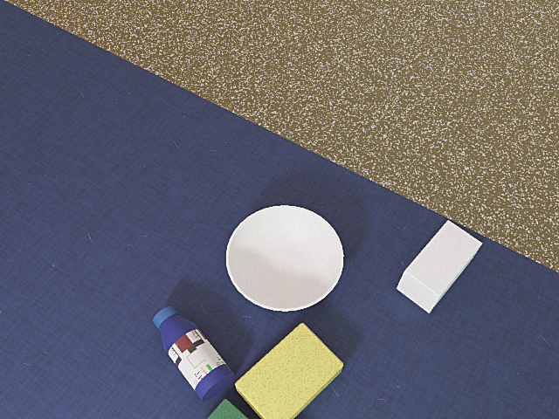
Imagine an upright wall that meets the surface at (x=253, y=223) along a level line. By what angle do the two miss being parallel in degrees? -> 28°
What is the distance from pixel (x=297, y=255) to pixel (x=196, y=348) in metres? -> 0.195 m
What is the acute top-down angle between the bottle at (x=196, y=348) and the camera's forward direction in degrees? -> 40°
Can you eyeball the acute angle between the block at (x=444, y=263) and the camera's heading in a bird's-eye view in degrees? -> 42°
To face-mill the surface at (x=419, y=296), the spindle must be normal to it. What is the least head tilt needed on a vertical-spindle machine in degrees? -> 90°
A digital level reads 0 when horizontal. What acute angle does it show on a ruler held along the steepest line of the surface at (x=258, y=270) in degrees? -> 5°
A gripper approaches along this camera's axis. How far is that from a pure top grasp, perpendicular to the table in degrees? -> 31°
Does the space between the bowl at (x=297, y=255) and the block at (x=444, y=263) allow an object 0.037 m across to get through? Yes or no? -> yes
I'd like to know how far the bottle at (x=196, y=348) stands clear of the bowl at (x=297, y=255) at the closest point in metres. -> 0.068 m
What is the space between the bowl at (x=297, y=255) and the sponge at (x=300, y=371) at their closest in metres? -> 0.017 m
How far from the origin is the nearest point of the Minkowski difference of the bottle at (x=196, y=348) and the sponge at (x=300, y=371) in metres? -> 0.010 m
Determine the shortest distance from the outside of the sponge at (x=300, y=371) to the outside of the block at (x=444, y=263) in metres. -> 0.134 m
